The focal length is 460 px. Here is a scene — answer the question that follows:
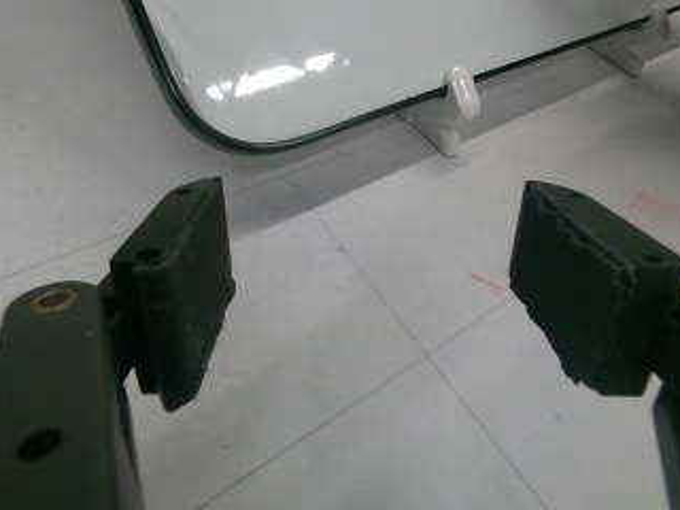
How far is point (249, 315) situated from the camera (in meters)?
0.154

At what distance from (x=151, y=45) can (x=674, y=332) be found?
147 mm

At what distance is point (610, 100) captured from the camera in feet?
0.891

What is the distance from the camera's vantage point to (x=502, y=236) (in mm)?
193

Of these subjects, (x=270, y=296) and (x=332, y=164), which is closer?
(x=270, y=296)

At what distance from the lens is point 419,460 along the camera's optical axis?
0.444 feet

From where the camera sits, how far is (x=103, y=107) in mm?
199

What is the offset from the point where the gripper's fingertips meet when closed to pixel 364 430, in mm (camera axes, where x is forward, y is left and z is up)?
(30, -2, -57)

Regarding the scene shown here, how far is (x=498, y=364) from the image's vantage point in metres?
0.158

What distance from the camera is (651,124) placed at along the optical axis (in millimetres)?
264

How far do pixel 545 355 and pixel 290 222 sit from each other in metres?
0.106

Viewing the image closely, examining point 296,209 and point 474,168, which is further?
point 474,168

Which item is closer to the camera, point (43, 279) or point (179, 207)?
point (179, 207)

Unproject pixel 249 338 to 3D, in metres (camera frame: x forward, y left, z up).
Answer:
(0.149, 0.029, -0.027)

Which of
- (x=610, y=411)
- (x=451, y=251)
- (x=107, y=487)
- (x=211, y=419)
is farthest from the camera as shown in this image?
(x=451, y=251)

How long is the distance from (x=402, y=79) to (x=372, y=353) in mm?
108

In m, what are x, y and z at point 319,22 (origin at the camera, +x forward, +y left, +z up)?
(0.164, 0.007, 0.083)

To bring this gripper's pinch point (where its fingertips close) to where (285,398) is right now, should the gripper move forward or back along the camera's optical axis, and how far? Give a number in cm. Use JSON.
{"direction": "forward", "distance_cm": 3.2}

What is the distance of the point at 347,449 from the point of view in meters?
0.134

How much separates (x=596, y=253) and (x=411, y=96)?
12.3 cm

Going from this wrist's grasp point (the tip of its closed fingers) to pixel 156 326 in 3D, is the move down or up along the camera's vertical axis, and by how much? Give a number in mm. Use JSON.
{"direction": "down", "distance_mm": 17}

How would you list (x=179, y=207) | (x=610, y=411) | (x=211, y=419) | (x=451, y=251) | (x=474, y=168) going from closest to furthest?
(x=179, y=207)
(x=211, y=419)
(x=610, y=411)
(x=451, y=251)
(x=474, y=168)

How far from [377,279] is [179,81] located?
93mm

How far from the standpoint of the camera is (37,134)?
0.602ft

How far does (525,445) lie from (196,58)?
0.159 m

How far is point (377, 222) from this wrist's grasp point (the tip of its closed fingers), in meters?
0.080

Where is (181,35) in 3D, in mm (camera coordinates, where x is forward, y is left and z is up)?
(141, 48, 67)
